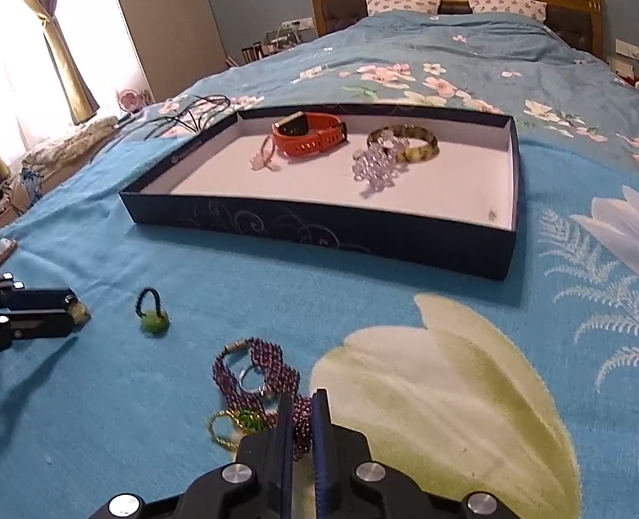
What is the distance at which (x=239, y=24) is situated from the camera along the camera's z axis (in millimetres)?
2416

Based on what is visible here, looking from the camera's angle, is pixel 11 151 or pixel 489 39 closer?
pixel 489 39

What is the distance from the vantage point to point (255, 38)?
8.053 ft

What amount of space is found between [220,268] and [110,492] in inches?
5.67

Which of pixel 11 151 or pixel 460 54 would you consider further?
pixel 11 151

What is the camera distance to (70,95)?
1.914m

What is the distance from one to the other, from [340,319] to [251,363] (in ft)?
0.154

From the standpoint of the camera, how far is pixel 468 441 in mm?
112

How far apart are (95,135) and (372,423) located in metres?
2.447

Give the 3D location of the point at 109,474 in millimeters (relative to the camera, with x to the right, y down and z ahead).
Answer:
(-95, 93, 120)

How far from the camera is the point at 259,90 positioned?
39.69 inches

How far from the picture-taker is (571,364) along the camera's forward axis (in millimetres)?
126

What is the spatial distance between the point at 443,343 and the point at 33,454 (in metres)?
0.222

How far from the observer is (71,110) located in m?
1.978

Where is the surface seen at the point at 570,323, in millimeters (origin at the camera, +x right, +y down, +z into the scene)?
(123, 26, 143)

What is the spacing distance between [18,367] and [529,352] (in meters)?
0.311

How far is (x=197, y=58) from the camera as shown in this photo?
2.437 m

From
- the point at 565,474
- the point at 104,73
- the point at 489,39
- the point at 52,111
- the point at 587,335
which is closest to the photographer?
the point at 565,474

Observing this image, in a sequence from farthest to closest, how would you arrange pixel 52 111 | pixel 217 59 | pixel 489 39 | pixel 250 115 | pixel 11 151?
pixel 217 59 > pixel 52 111 > pixel 11 151 > pixel 489 39 > pixel 250 115

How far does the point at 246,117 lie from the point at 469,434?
389mm

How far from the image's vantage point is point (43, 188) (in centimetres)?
167.7

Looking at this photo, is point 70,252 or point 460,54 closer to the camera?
point 70,252

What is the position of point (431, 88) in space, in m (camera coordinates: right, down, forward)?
(0.226, -0.351, 0.646)
